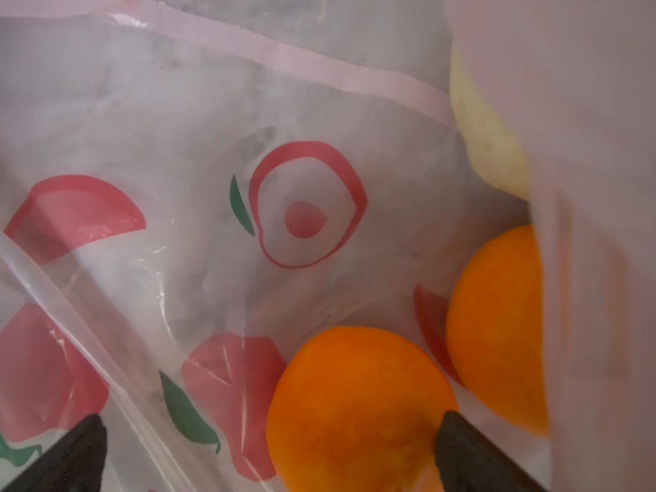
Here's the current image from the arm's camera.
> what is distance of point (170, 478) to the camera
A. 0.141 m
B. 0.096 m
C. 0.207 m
A
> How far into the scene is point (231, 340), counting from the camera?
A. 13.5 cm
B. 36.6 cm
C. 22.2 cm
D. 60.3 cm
A
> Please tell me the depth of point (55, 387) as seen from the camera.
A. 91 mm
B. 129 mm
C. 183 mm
B
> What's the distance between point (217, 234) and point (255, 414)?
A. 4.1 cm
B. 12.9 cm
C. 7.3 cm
C
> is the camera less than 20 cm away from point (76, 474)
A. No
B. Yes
B
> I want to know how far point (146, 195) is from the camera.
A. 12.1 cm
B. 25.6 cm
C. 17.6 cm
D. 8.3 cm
A
